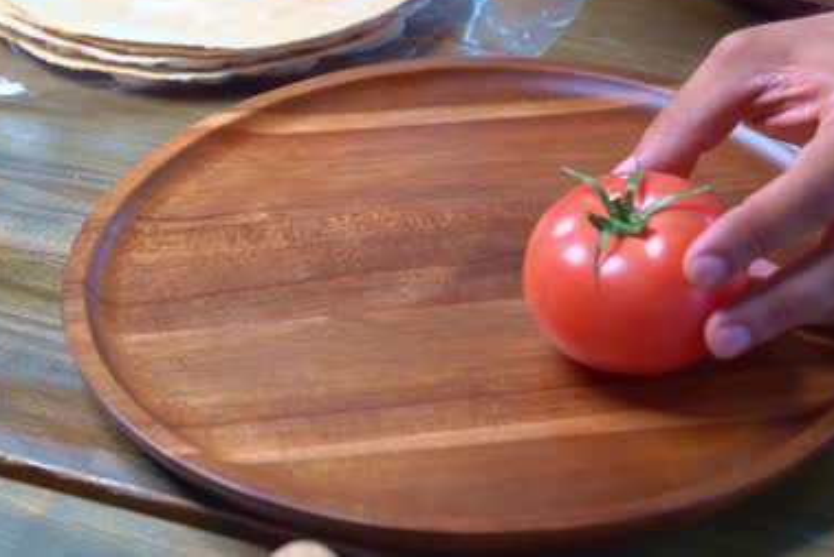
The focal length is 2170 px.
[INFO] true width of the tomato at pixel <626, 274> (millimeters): 76
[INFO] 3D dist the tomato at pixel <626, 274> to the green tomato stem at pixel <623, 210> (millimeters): 23
